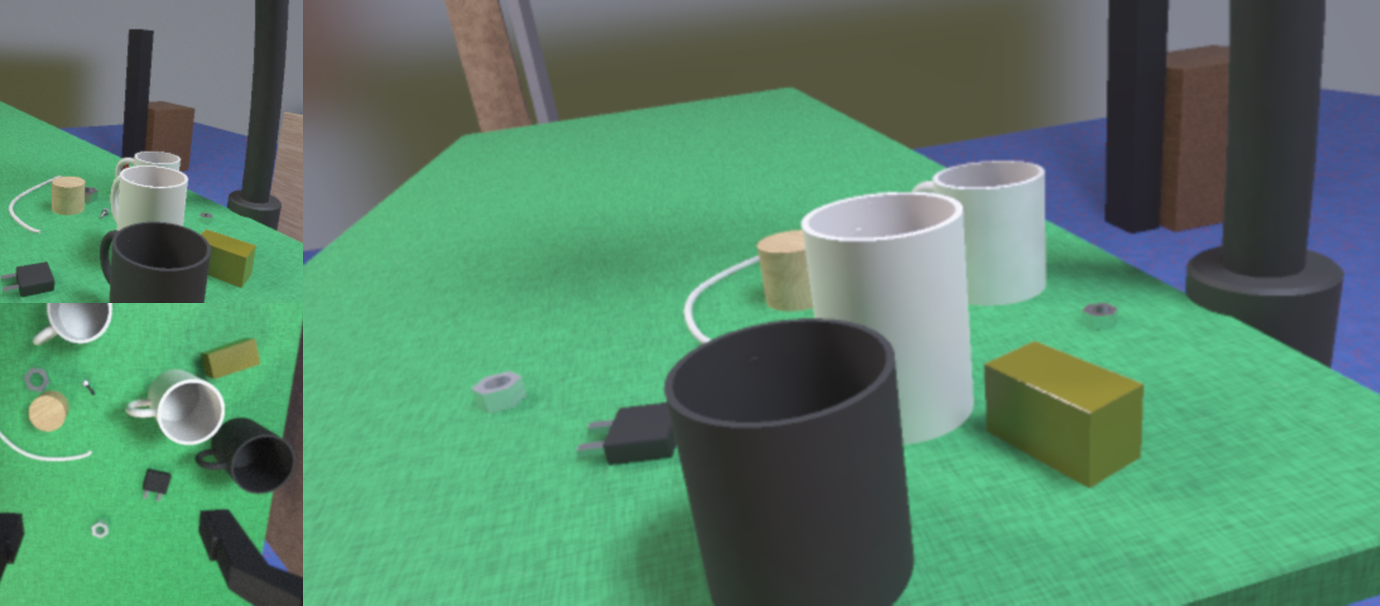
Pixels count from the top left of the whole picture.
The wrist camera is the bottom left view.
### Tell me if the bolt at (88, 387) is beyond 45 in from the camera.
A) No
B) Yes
A) No

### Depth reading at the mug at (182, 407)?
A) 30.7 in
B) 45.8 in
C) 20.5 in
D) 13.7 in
C) 20.5 in

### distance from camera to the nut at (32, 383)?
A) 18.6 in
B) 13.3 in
A) 18.6 in

